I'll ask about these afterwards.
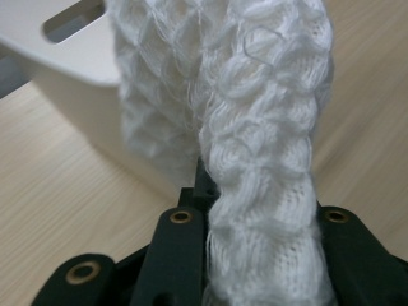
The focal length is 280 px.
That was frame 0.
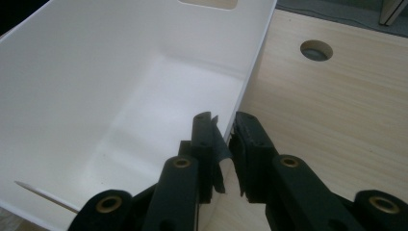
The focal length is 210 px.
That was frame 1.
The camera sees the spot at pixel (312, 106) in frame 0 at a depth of 72 millimetres.
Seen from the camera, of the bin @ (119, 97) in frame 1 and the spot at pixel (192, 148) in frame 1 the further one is the bin @ (119, 97) in frame 1.
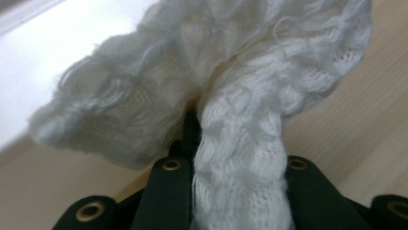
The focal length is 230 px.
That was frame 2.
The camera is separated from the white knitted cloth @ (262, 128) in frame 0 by 70 millimetres.
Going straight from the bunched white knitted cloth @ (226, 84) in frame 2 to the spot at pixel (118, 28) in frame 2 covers 169 millimetres.
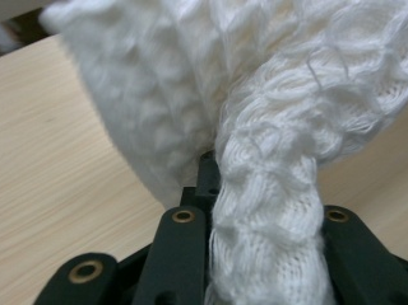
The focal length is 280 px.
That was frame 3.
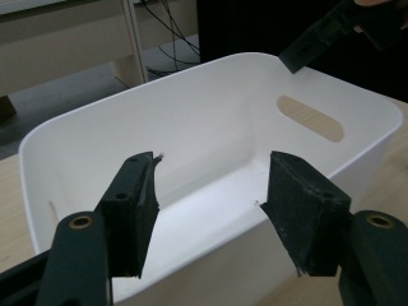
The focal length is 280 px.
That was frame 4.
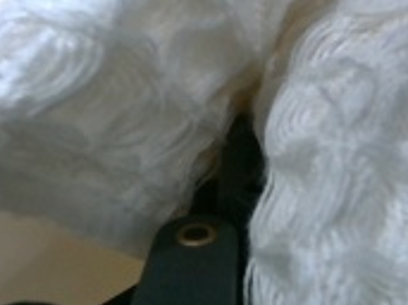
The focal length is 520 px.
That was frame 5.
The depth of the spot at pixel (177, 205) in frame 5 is 95 millimetres.
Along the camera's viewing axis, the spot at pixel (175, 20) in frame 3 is 79 millimetres out.
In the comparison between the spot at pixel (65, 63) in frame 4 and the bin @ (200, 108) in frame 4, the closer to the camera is the bin @ (200, 108) in frame 4.
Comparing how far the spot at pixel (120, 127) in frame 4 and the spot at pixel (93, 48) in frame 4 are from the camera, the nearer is the spot at pixel (120, 127) in frame 4.
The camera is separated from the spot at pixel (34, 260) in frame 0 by 257 millimetres.
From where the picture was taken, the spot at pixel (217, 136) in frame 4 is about 358 millimetres away.
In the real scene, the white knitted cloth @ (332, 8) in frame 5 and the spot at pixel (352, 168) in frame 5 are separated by 26 millimetres, point to point.
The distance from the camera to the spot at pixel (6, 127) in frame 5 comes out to 76 millimetres.
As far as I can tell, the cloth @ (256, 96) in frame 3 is 82 millimetres from the camera.
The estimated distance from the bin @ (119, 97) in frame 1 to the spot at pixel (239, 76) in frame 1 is 169 millimetres.
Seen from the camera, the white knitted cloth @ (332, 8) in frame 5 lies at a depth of 76 millimetres.
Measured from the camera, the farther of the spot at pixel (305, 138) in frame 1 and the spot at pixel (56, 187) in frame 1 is the spot at pixel (305, 138) in frame 1.
